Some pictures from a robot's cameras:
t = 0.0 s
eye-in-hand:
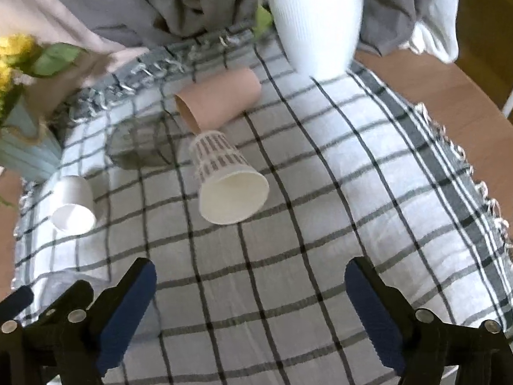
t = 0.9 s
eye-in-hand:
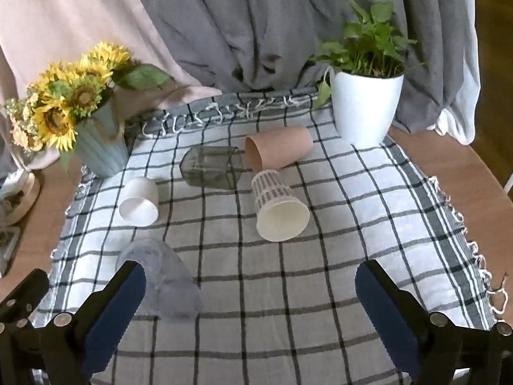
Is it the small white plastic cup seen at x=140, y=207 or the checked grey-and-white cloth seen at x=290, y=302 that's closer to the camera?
Closer: the checked grey-and-white cloth

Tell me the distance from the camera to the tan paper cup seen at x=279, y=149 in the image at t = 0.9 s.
Close to 0.436 meters.

